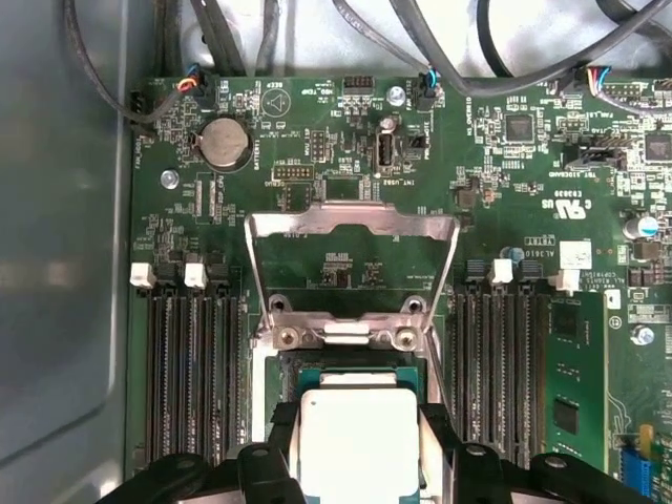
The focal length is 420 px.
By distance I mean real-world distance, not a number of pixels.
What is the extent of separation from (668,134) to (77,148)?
231 mm

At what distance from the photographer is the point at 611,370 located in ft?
0.553

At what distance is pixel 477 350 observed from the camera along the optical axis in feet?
0.549

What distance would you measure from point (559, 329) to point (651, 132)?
9.5 cm

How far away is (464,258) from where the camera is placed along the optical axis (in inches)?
6.74

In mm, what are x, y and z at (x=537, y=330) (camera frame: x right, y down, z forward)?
(81, 29, 164)

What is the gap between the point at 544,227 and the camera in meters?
0.172

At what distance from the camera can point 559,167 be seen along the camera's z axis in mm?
173

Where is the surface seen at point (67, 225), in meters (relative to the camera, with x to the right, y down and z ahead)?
(-0.089, -0.011, 0.138)

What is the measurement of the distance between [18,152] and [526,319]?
18.2 centimetres

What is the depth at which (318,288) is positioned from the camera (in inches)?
6.75

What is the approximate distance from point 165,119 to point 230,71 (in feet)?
0.121

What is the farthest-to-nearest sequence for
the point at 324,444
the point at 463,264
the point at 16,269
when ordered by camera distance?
the point at 463,264
the point at 324,444
the point at 16,269

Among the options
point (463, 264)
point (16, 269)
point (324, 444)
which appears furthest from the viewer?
point (463, 264)

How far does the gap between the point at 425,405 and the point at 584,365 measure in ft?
0.184

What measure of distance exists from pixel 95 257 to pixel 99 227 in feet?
0.038

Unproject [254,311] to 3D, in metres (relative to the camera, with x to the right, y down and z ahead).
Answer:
(-0.032, 0.022, 0.171)

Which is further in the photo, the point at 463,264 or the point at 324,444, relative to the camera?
the point at 463,264

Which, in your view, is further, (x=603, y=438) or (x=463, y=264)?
(x=463, y=264)

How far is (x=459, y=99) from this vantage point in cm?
17.5

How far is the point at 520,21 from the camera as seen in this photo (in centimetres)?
18.9

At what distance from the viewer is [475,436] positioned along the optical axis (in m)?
0.166

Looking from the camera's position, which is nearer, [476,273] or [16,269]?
[16,269]
